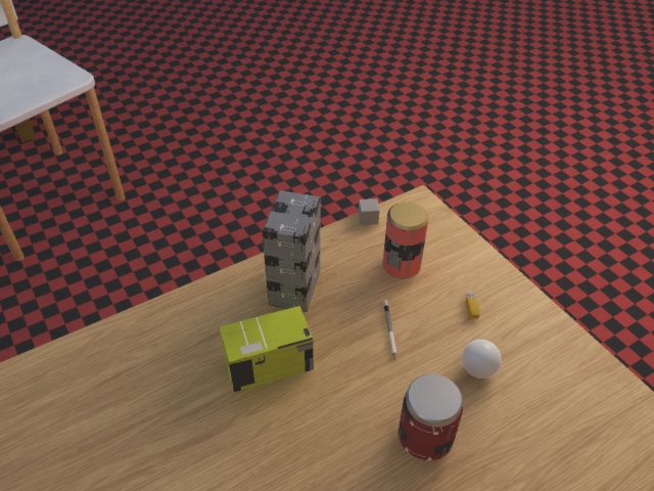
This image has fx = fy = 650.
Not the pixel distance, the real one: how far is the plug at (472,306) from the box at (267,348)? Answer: 13.7 inches
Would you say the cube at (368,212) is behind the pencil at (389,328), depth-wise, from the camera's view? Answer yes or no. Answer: Yes
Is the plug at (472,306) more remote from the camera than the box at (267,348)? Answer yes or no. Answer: Yes
